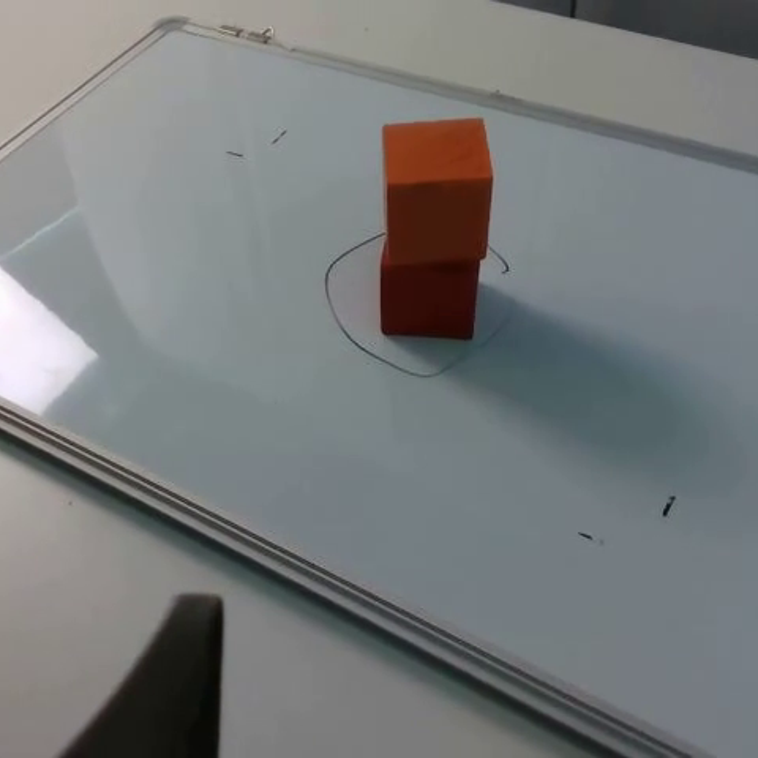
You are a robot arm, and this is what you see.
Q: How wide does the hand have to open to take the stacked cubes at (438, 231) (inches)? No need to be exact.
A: 2 in
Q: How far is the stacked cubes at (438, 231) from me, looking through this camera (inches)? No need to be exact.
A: 18 in
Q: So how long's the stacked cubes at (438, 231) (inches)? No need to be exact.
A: 4 in
